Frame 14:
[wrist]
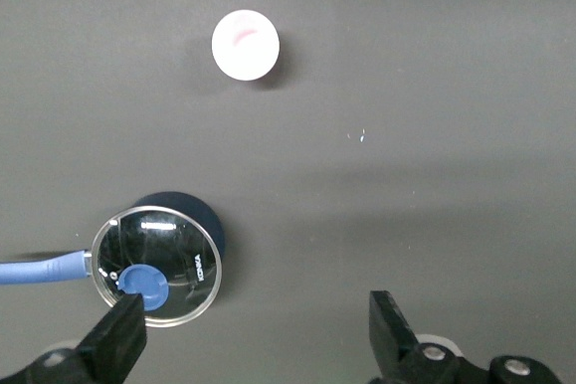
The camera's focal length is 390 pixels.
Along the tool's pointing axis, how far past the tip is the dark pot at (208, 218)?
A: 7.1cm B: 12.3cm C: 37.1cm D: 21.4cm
C: 37.1cm
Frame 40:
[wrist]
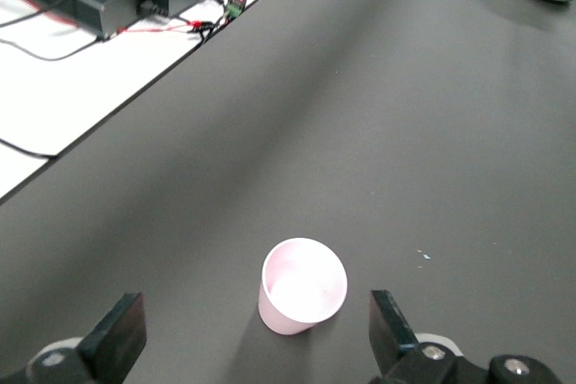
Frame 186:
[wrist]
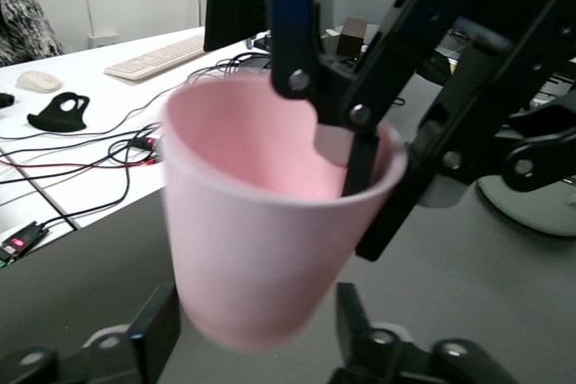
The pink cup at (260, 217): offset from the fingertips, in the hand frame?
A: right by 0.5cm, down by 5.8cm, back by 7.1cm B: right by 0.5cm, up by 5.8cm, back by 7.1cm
B: right by 0.5cm, up by 5.8cm, back by 7.1cm
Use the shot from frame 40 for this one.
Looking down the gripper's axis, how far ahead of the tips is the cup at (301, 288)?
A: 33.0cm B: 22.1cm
B: 22.1cm
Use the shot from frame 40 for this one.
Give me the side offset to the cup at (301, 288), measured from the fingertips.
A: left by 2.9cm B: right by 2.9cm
B: right by 2.9cm
